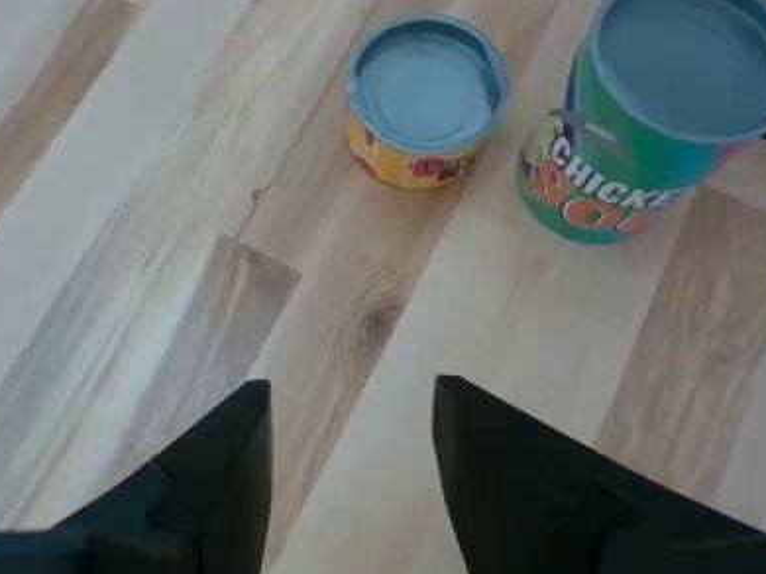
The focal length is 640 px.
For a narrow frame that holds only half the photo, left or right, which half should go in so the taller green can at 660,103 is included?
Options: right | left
right
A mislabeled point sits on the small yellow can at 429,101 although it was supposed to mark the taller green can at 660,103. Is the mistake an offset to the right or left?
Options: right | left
left
